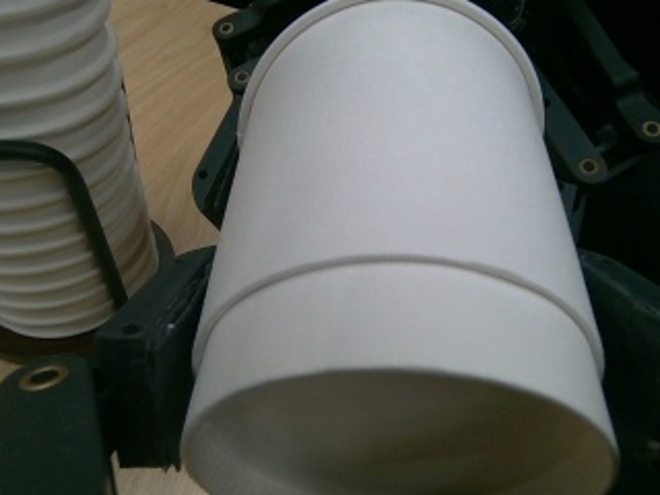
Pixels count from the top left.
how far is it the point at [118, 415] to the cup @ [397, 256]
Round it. about 5 centimeters
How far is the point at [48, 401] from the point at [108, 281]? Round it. about 16 centimeters
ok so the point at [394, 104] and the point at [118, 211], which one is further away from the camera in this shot the point at [118, 211]
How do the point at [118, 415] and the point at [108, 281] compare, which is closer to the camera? the point at [118, 415]
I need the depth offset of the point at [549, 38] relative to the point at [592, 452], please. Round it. about 9 centimeters
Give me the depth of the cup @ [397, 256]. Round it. about 6 centimeters
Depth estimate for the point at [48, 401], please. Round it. about 6 centimeters
